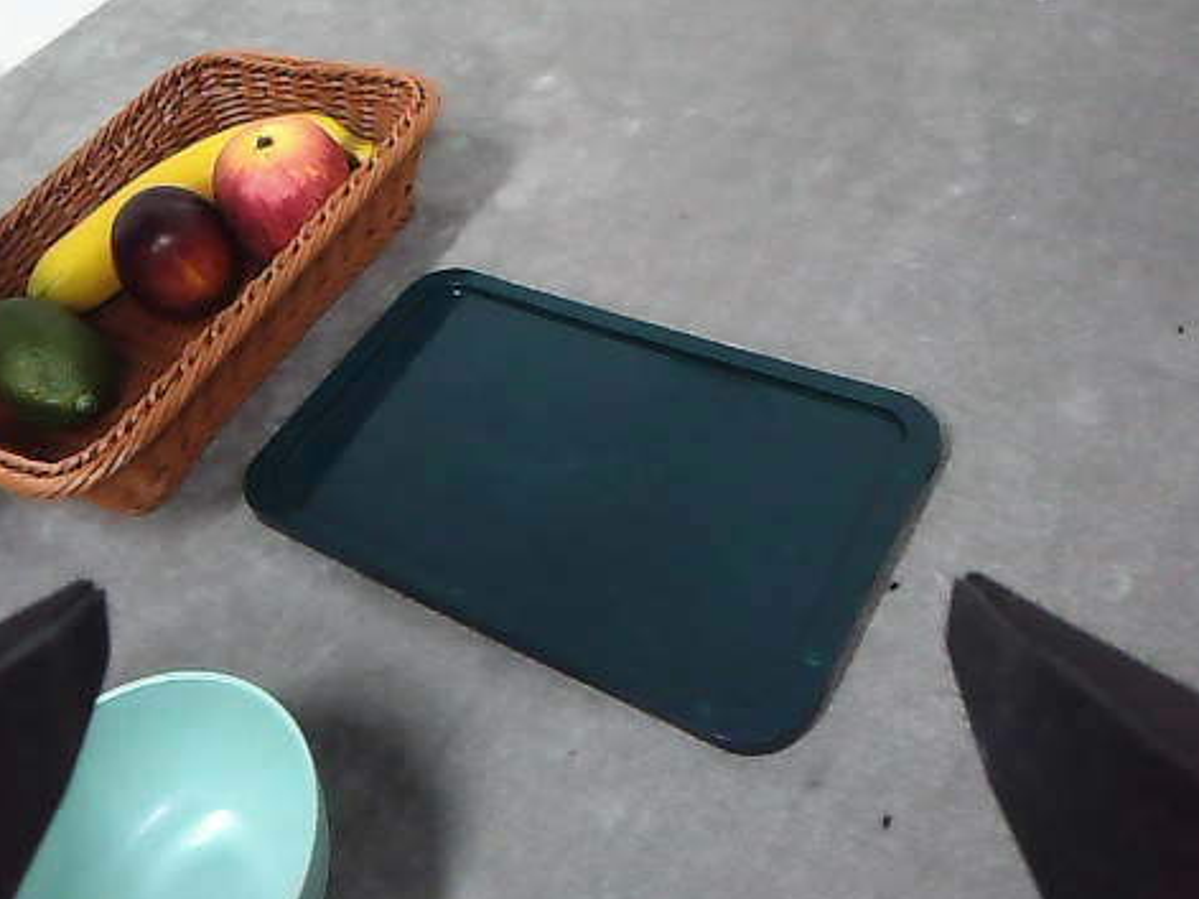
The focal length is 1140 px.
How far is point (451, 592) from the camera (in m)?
0.452
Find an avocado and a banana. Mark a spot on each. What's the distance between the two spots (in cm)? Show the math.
Avocado: pixel (44, 360), depth ≈ 54.5 cm
Banana: pixel (75, 276), depth ≈ 59.6 cm
Difference in the image plane ≈ 4.3 cm
Depth difference = 59.6 - 54.5 = 5.1 cm
Straight-line distance = √(difference in the image plane² + depth difference²) = √(4.3² + 5.1²) = 6.7 cm
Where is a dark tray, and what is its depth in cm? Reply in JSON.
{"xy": [655, 508], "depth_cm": 46.2}
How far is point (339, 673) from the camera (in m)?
0.443
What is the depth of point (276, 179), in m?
0.569
